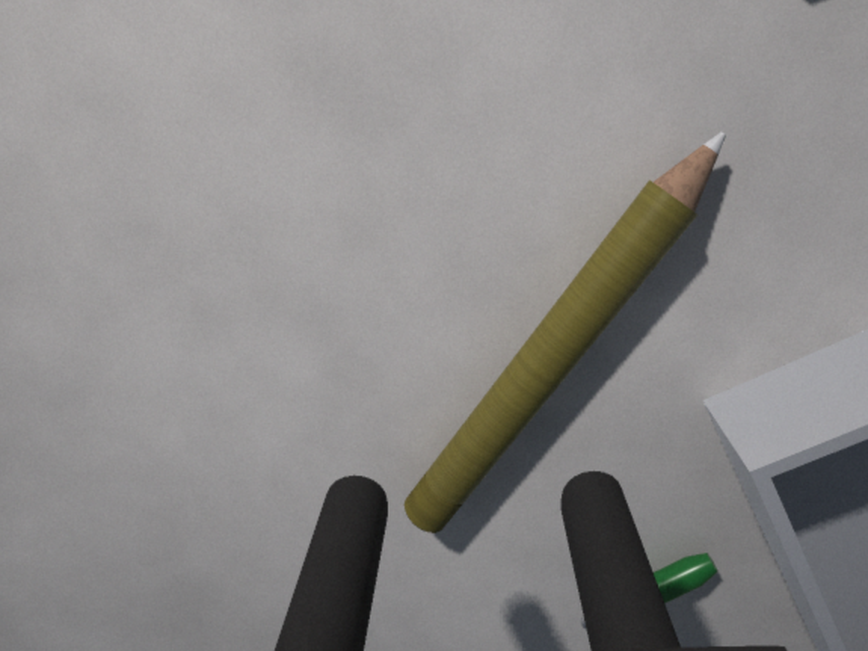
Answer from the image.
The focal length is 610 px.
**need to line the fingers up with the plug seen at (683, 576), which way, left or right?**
Right.

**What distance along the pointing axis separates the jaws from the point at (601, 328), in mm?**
~50 millimetres.

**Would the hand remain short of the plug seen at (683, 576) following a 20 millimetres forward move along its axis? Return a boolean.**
True

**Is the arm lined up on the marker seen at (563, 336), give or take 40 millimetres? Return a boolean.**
True

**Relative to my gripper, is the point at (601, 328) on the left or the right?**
Right.

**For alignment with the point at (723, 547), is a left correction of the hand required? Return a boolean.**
False

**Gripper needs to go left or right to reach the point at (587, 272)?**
Right.

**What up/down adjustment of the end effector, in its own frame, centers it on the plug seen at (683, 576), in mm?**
Down by 74 millimetres.

